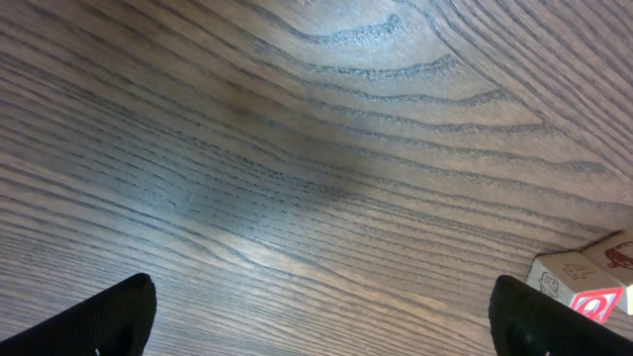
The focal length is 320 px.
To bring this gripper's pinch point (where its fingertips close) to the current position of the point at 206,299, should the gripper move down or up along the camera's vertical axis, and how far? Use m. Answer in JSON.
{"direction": "down", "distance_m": 0.033}

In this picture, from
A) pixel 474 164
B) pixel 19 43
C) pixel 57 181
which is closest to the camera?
pixel 19 43

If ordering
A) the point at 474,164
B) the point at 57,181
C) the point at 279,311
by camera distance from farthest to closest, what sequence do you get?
the point at 279,311 → the point at 474,164 → the point at 57,181

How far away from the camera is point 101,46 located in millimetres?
117

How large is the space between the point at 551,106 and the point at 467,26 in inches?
2.46

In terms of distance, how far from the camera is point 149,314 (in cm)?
9.2

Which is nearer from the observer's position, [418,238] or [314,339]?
[418,238]

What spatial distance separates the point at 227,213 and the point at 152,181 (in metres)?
0.036

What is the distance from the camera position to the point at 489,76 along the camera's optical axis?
143 millimetres

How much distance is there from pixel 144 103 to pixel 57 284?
0.108 metres

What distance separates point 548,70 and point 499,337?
122 mm

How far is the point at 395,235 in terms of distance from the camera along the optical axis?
0.176 meters

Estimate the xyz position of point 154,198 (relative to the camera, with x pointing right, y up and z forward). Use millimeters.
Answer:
(-75, -9, 147)

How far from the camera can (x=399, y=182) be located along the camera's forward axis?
16.1 cm

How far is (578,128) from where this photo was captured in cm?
16.1

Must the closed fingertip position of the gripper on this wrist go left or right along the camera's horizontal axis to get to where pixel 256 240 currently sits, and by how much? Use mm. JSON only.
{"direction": "left", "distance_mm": 30}

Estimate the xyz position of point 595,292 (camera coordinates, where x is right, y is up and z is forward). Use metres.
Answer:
(0.152, -0.062, 0.174)

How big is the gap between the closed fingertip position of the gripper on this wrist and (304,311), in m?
0.108

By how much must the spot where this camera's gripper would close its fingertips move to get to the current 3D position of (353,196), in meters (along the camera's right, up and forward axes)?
(0.019, 0.025, 0.066)

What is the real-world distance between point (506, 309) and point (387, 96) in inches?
3.63

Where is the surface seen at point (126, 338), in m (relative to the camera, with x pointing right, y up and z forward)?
(-0.050, -0.041, 0.082)

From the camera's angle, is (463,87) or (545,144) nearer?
(463,87)

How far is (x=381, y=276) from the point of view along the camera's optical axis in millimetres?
189

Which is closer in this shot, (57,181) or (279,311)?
(57,181)

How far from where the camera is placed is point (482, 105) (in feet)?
0.487

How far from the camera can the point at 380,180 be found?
15.9 cm

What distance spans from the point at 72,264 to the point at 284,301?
4.30 inches
